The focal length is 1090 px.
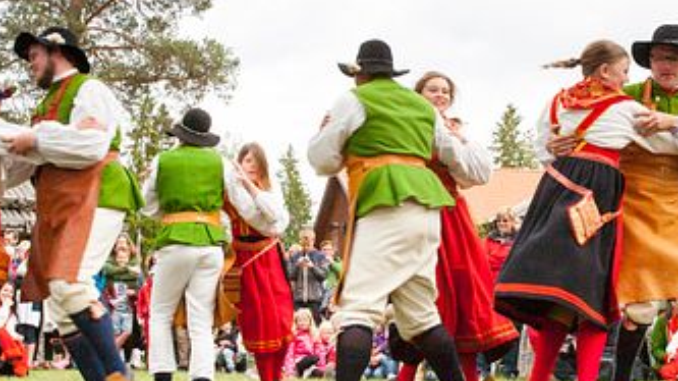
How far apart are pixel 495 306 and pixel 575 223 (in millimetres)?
583

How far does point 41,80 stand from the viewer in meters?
5.98

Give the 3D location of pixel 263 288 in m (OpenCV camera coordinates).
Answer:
(-0.53, 0.69, 7.83)

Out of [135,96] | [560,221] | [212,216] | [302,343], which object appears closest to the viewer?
[560,221]

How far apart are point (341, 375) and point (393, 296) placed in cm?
47

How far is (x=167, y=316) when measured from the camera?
7.49 metres

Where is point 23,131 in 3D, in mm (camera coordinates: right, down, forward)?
(-1590, -301, 5612)

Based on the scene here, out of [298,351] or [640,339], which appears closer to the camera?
[640,339]

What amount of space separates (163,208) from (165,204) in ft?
0.12

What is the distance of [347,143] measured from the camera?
18.4 ft

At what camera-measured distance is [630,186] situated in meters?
5.62

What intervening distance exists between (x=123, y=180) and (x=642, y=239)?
11.0 feet

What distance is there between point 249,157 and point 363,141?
2.53 metres

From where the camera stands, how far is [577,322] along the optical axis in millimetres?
5346

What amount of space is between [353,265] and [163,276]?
2.28m

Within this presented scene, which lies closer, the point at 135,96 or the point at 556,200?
the point at 556,200

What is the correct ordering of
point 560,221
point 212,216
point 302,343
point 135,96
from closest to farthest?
point 560,221, point 212,216, point 302,343, point 135,96

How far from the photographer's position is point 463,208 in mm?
6331

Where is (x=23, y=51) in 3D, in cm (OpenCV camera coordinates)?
(-173, -77, 610)

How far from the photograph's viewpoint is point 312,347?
14.0m

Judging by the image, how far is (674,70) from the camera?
5606 millimetres

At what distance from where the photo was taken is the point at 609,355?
37.4ft
